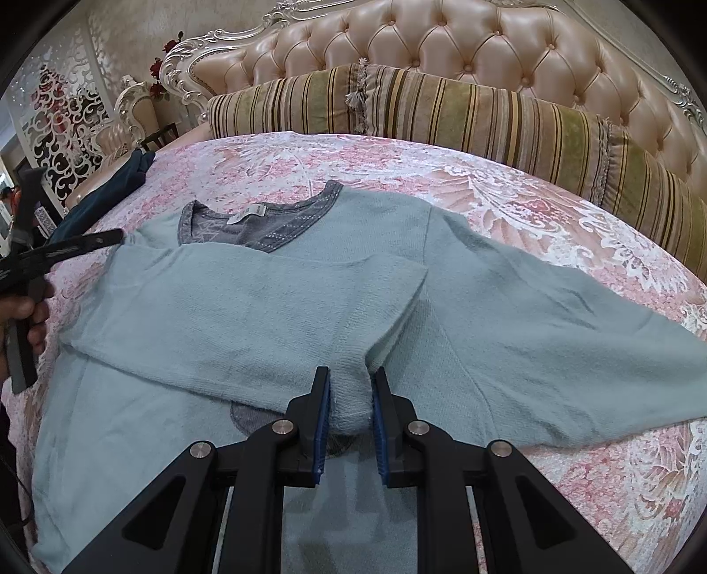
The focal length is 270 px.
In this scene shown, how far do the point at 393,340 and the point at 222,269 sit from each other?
0.409 feet

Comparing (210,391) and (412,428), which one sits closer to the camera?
(412,428)

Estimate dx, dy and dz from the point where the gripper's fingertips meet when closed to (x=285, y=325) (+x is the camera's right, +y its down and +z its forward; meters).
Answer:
(-0.036, -0.026, 0.016)

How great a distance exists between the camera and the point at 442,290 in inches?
5.70

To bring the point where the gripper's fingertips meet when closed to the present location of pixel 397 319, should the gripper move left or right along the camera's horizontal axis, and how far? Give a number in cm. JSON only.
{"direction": "right", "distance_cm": 2.2}

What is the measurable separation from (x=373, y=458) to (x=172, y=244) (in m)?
0.23

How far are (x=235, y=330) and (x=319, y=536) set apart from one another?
0.12 m

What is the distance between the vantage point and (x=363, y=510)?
0.294 feet

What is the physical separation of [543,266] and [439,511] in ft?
0.56

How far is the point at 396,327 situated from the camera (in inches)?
5.08

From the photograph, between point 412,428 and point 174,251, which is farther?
point 174,251

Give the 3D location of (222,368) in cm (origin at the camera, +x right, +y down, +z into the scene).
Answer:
(-6.9, 3.4, 13.5)

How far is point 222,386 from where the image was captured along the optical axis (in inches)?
5.10

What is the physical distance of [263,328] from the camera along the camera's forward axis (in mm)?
146

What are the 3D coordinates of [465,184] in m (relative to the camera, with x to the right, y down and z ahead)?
(0.107, -0.111, 0.216)

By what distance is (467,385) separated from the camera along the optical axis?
11.4 cm

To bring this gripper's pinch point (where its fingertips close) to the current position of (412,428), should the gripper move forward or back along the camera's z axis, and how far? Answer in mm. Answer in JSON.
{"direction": "back", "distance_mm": 54}

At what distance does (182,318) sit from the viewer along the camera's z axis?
0.512 ft

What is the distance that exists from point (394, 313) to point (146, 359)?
0.531ft

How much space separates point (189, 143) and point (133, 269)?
740 millimetres

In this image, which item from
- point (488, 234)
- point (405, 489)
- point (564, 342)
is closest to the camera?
point (405, 489)

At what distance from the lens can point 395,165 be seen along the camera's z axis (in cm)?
24.4

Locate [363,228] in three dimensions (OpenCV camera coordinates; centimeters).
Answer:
(1.0, -5.2, 17.8)

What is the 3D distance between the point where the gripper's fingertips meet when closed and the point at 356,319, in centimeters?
3.0

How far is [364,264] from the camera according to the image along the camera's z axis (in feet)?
0.51

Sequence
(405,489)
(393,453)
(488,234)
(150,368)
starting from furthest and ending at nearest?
(488,234) > (150,368) > (405,489) > (393,453)

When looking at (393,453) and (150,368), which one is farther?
(150,368)
